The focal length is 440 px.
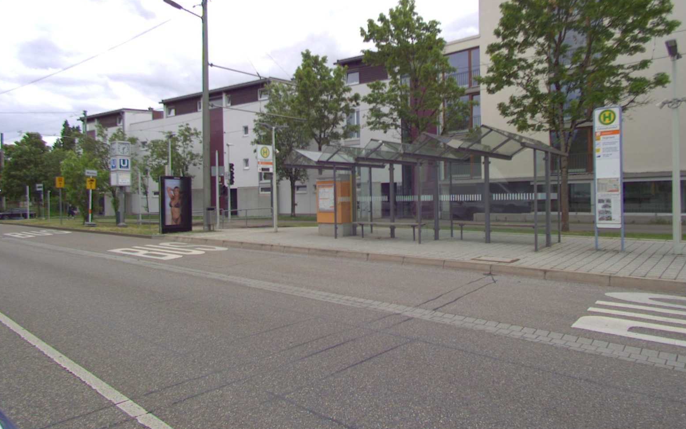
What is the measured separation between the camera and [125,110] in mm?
46129

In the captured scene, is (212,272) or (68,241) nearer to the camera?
(212,272)

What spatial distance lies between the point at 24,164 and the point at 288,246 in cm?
5428

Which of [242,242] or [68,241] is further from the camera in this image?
[68,241]

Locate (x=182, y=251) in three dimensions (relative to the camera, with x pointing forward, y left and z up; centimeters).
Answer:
(1359, 492, -110)

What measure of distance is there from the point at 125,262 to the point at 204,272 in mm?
3576

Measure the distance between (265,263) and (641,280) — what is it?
7548mm

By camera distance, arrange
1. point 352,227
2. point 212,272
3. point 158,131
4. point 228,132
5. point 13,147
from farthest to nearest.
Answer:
point 13,147
point 158,131
point 228,132
point 352,227
point 212,272

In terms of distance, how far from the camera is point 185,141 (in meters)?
38.1

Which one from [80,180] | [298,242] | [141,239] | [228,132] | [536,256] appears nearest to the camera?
[536,256]

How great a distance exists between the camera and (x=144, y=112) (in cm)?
4809

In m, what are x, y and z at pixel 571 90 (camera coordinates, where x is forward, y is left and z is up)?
(17.52, -9.16, 4.82)

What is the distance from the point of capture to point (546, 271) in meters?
7.83

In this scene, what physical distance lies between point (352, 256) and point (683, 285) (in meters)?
6.35

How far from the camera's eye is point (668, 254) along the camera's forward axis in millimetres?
8863

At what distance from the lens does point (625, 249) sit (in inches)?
376

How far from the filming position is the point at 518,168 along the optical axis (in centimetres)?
2482

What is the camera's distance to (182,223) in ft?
62.7

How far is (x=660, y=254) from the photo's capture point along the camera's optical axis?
8.98 metres

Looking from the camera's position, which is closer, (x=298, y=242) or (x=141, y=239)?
(x=298, y=242)

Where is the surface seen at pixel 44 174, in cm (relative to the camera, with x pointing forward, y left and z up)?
(5322, 3598, 471)

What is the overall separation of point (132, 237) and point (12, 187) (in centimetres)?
4524

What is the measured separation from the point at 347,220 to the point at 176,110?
1297 inches
